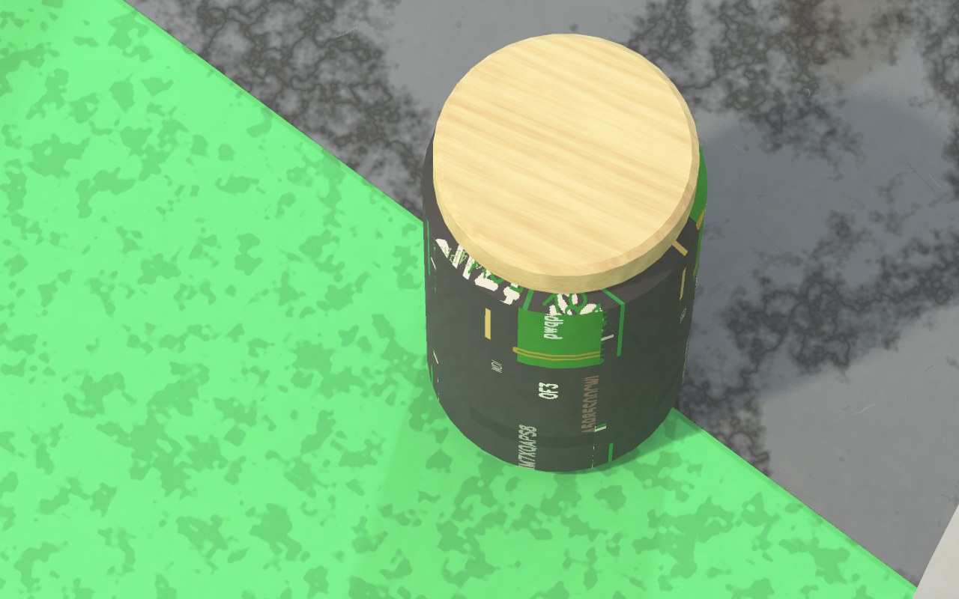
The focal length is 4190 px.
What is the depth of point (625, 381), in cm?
109.8
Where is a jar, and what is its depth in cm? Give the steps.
Position in the image: (561, 251)
Endpoints: (424, 252), (700, 252)
Apparent size = 700 - 424 = 276 px
Actual size ≈ 7.0 cm
Distance from the camera = focal length · actual size / apparent size = 4190 · 7.0 / 276 = 106.3 cm
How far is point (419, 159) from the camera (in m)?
1.192
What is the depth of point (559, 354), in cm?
107.0
